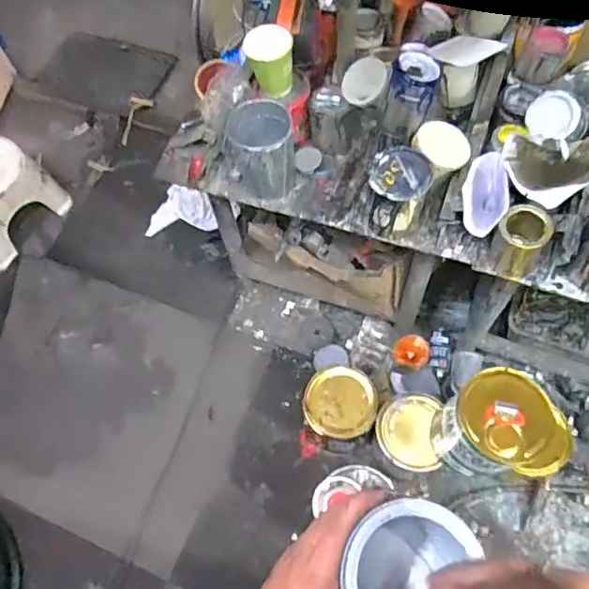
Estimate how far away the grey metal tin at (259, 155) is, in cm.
93.6
